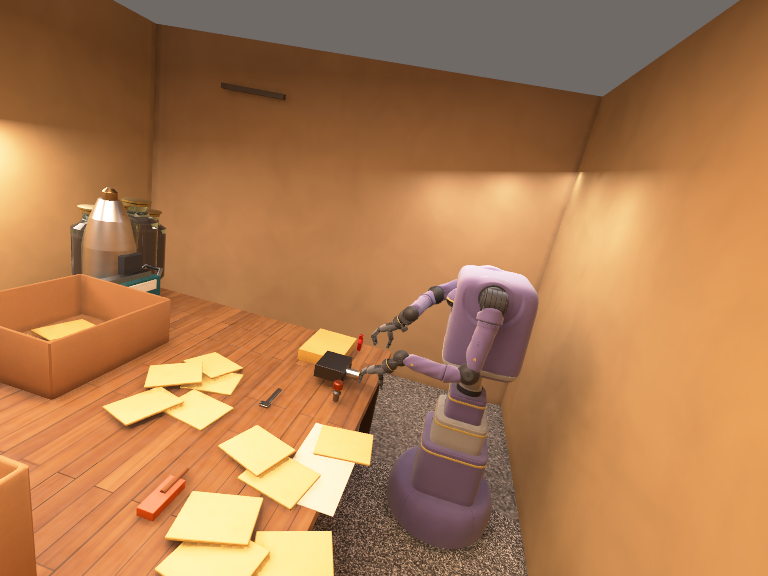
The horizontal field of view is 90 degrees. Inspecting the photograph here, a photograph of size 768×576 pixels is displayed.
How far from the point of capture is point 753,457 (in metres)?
0.83

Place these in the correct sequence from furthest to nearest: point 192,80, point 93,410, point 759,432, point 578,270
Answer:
point 192,80
point 578,270
point 93,410
point 759,432

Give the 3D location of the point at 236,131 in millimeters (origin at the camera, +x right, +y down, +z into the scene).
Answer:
(-1246, -1322, 3234)

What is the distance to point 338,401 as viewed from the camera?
1.65m

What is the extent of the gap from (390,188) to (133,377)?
2.21 m

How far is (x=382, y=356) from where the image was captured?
2.14 metres

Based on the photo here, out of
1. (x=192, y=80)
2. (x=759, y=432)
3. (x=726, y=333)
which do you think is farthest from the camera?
(x=192, y=80)

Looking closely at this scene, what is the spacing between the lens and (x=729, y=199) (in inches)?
43.88

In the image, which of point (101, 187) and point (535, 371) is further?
point (101, 187)

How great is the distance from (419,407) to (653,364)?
2.02m

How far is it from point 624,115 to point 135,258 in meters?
2.81

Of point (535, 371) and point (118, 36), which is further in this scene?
point (118, 36)

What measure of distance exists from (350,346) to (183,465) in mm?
1000

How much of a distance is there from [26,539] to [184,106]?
3423mm

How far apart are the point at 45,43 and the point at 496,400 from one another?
4.12 meters

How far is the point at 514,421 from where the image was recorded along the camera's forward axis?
2.78 metres

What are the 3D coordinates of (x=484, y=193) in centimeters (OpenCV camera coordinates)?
(77.3, -72.7, 294.7)

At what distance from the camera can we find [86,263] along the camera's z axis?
2.00 m

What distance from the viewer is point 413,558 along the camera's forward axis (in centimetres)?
182.9

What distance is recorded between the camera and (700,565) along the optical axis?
89.8 centimetres

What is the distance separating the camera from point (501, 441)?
285.2 centimetres

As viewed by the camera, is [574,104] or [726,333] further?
[574,104]

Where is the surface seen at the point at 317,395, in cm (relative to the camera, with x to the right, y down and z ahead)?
(-28.8, 46.6, 165.8)
